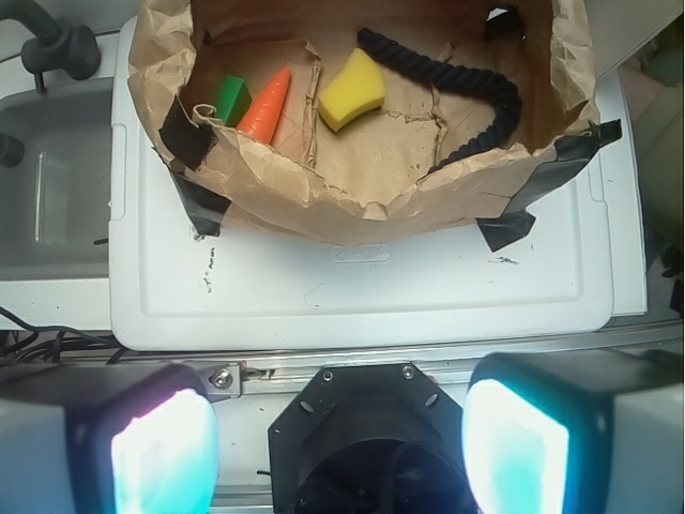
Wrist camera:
Depth to the surface at (341, 329), please.
approx. 27.6cm
How far into the scene is the surface at (574, 108), counting from the camera?
approx. 18.0cm
How far from the camera would you say the surface at (378, 359) is?
approx. 27.5cm
Is the surface at (152, 117) set back farther from the camera than the surface at (657, 194)? Write 1 for yes and 0 for no.
0
distance from camera to the surface at (124, 90)?
approx. 29.3cm
Need depth of the surface at (373, 336) from the camera.
approx. 27.5cm
Say how far the surface at (124, 90) is from the surface at (378, 359).
approx. 31.2cm
